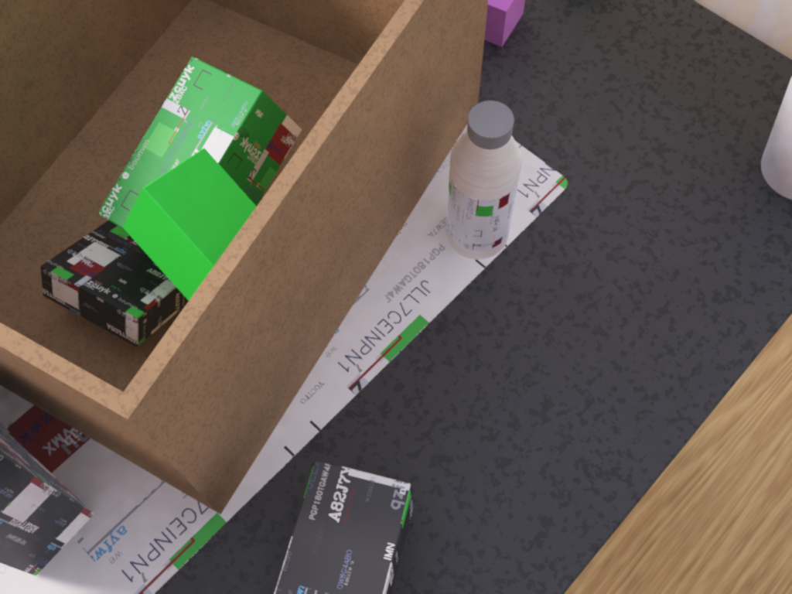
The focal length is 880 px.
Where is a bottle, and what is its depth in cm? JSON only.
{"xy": [483, 182], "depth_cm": 60.6}
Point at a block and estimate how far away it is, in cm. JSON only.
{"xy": [189, 220], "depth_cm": 53.4}
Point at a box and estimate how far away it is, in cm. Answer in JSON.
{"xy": [112, 285], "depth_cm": 64.0}
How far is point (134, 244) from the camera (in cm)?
67.7
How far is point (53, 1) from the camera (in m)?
0.667
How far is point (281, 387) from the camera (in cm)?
61.7
